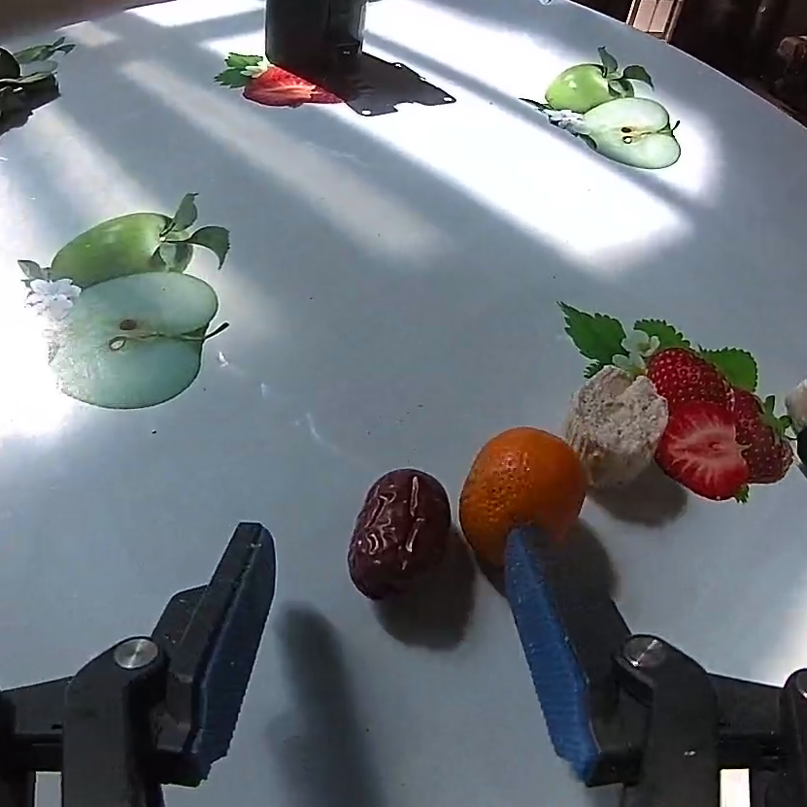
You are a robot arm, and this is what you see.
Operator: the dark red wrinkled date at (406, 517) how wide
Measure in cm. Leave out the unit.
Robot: 2.0
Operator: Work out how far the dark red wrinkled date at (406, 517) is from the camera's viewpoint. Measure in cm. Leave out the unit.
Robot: 12.4
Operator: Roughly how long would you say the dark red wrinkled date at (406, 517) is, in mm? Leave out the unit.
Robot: 28
